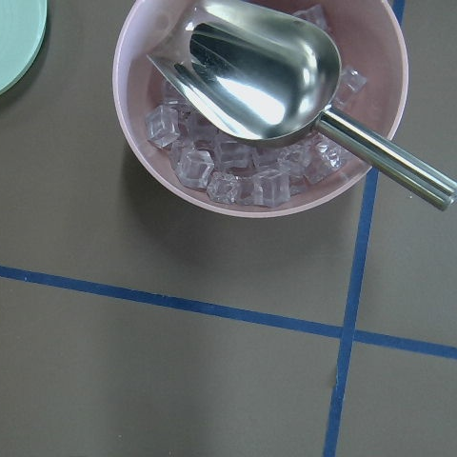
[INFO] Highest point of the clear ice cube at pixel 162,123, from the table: 6.0cm
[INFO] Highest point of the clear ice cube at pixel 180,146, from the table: 5.0cm
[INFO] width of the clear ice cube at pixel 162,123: 2.4cm
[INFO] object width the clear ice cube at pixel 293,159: 2.3cm
